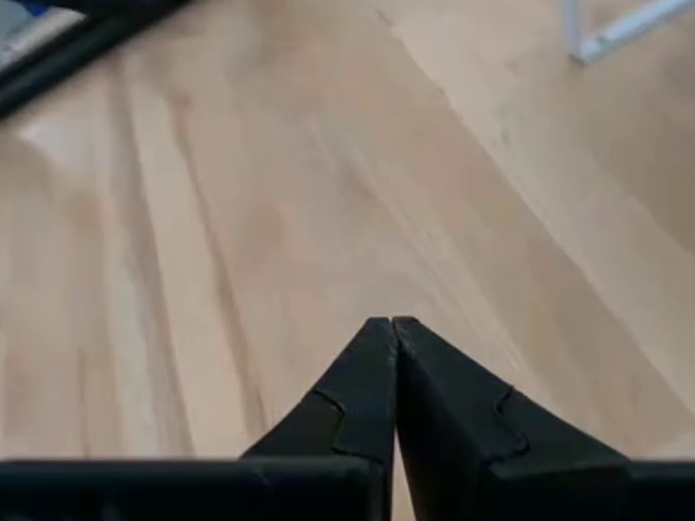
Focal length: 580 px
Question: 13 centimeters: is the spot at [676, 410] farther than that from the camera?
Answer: yes

